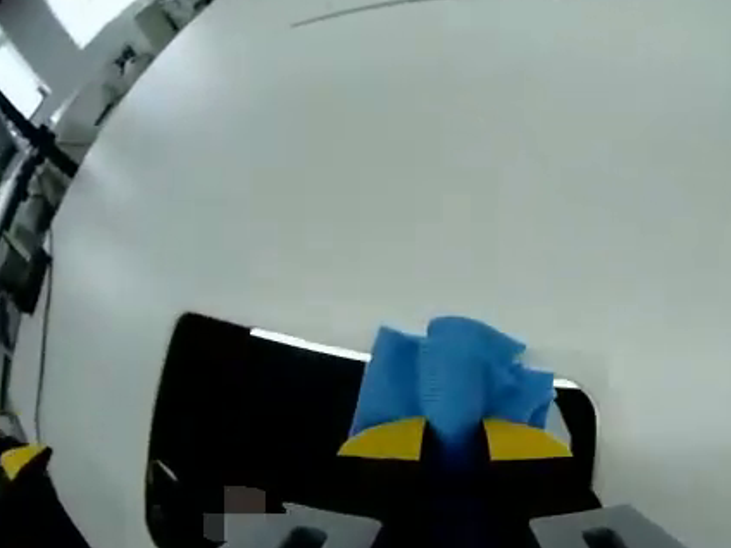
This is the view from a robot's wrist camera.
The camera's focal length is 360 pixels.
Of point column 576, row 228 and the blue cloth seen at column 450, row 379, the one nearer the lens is the blue cloth seen at column 450, row 379.
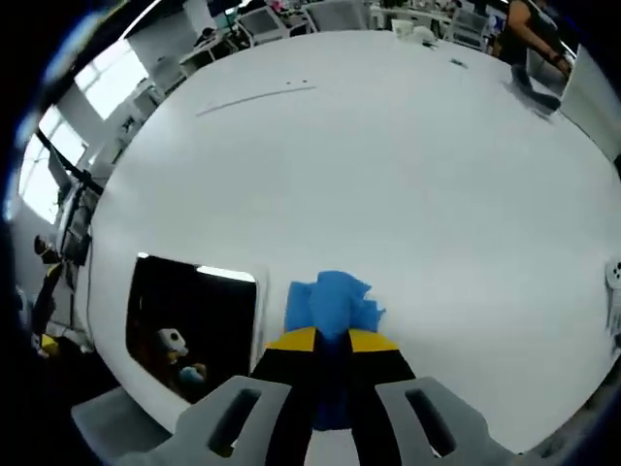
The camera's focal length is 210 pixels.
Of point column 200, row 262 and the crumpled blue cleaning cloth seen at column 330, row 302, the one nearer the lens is the crumpled blue cleaning cloth seen at column 330, row 302.
